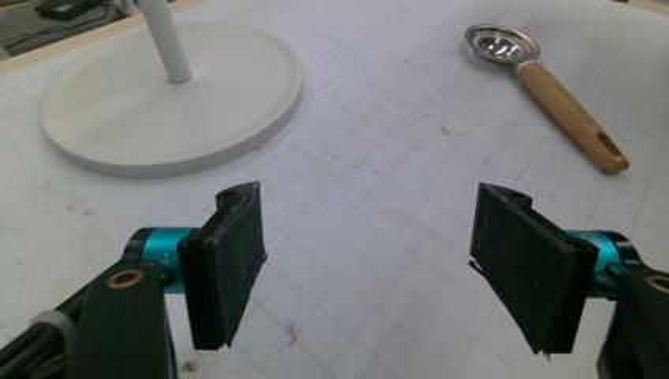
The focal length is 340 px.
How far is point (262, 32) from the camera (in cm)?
34.2
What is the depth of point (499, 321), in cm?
17.6
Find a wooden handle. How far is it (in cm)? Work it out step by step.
Location: (567, 112)
Edges: (562, 127), (582, 109)
Size in the image = √((582 - 562)² + (127 - 109)²) = 27 px
True size ≈ 1.9 cm
Depth = focal length · true size / size in the image = 340 · 1.9 / 27 = 23.9 cm
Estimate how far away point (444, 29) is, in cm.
37.9
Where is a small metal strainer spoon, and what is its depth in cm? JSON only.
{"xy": [500, 43], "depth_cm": 34.2}
